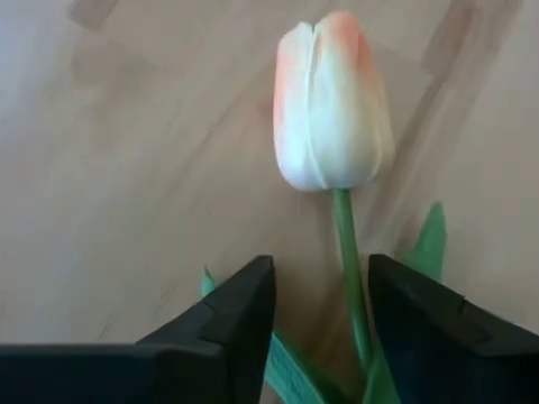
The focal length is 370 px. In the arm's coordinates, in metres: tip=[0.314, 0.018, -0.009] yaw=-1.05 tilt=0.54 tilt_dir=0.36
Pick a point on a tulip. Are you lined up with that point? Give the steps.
Tulip: at (332, 124)
Spot straight below the gripper: (323, 268)
Gap right in the image ~ -0.003 m
Gap up in the image ~ 0.033 m
Image right, in the arm's axes = (cos(yaw), sin(yaw)) = (cos(-1.05), sin(-1.05)) = (0.498, -0.867)
Image up, in the arm's axes = (-sin(yaw), cos(yaw)) = (0.867, 0.498)
Move = gap right * image right + gap up * image up = -0.003 * (0.498, -0.867) + 0.033 * (0.867, 0.498) = (0.027, 0.019) m
Target = tip + move = (0.314, 0.018) + (0.027, 0.019) = (0.341, 0.037) m
Distance to move = sqrt(0.027**2 + 0.019**2) = 0.033 m
Lined up (within 0.02 m)? 0.033 >= 0.02, so no
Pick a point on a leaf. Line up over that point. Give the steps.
Leaf: at (302, 385)
Spot straight below the gripper: (323, 268)
Gap right in the image ~ -0.008 m
Gap up in the image ~ -0.031 m
Image right, in the arm's axes = (cos(yaw), sin(yaw)) = (cos(-1.05), sin(-1.05)) = (0.498, -0.867)
Image up, in the arm's axes = (-sin(yaw), cos(yaw)) = (0.867, 0.498)
Move = gap right * image right + gap up * image up = -0.008 * (0.498, -0.867) + (-0.031) * (0.867, 0.498) = (-0.031, -0.009) m
Target = tip + move = (0.314, 0.018) + (-0.031, -0.009) = (0.283, 0.009) m
Distance to move = sqrt((-0.031)**2 + (-0.009)**2) = 0.032 m
Lined up before the move (within 0.02 m)? 0.032 >= 0.02, so no
